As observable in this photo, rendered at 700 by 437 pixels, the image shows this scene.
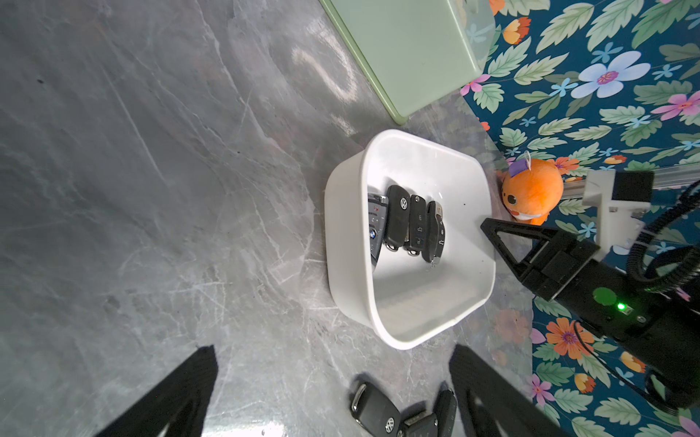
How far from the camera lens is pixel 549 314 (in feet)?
2.103

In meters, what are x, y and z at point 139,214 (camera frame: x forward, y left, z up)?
(0.141, 0.116, 0.003)

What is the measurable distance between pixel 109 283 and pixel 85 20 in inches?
5.33

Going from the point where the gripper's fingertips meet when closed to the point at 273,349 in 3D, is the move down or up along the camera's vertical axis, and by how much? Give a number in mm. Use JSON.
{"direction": "down", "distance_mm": 42}

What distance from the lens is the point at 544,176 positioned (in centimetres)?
46.3

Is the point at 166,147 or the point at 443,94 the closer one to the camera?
the point at 166,147

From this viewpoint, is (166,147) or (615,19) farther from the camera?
(615,19)

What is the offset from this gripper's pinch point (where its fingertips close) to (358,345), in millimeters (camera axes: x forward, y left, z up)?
(147, -19, -66)

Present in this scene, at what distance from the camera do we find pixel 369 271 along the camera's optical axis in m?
0.169

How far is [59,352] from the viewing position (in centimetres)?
11.9

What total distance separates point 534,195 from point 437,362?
0.361 meters

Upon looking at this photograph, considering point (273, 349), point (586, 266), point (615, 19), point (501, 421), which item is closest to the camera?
point (501, 421)

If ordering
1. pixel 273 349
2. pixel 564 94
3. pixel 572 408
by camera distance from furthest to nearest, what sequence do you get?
pixel 572 408 > pixel 564 94 > pixel 273 349

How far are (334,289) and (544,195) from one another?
19.07 inches

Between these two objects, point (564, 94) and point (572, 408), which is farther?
point (572, 408)

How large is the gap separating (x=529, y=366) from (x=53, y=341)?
2.717 ft

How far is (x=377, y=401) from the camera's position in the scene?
0.762ft

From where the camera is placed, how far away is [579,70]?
40.6cm

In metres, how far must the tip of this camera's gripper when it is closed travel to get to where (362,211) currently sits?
0.098

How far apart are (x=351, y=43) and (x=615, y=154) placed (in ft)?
2.214

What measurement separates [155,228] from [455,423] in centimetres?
43.7

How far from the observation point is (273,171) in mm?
198

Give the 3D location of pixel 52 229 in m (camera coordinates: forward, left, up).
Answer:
(0.120, 0.141, -0.004)

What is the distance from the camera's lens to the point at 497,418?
0.070 metres

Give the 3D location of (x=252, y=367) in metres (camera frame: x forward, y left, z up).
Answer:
(0.176, 0.062, -0.100)

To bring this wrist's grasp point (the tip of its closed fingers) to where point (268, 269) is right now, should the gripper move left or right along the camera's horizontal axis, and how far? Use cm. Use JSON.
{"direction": "left", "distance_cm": 5.4}

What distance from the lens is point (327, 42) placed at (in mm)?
246
